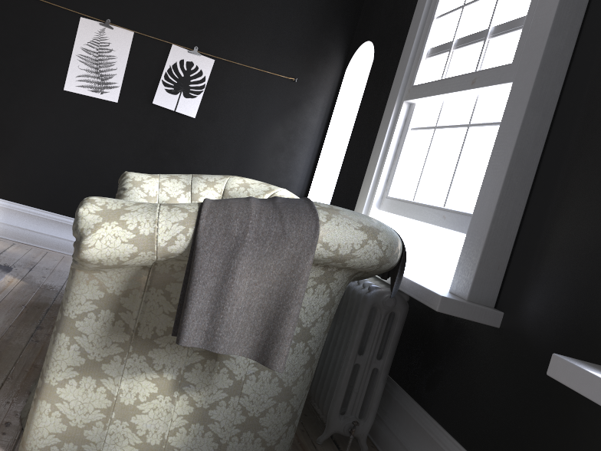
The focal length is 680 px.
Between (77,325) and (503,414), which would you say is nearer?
(77,325)

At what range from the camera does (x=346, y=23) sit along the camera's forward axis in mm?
6531

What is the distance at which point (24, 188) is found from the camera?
20.0 ft

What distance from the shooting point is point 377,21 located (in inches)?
232

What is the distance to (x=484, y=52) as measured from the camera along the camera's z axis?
3.46 m

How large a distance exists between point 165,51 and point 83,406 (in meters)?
4.47

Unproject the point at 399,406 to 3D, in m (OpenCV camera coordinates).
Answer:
(0.50, 0.91, 3.44)

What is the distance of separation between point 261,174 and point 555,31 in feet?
13.2

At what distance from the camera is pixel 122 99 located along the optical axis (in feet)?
20.3

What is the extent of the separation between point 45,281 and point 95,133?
1706mm

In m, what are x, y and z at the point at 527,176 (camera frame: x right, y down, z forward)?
(0.96, -0.21, 2.84)

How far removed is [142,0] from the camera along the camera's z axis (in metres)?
6.11

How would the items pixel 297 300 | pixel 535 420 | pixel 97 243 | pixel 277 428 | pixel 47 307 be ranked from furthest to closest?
pixel 47 307 > pixel 277 428 > pixel 535 420 > pixel 297 300 > pixel 97 243

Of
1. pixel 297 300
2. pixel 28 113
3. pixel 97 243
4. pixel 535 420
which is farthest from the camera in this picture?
pixel 28 113

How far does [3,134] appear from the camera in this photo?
6.00m

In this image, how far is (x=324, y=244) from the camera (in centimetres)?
227

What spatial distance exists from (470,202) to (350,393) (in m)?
1.12

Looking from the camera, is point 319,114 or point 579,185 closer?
point 579,185

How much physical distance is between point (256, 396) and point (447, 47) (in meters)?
2.45

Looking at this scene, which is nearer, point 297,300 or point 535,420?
point 297,300

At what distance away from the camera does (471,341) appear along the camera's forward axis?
2.99 metres

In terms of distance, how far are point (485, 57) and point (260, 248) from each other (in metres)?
1.89

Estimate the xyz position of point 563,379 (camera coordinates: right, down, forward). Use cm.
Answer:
(74, 43, 189)
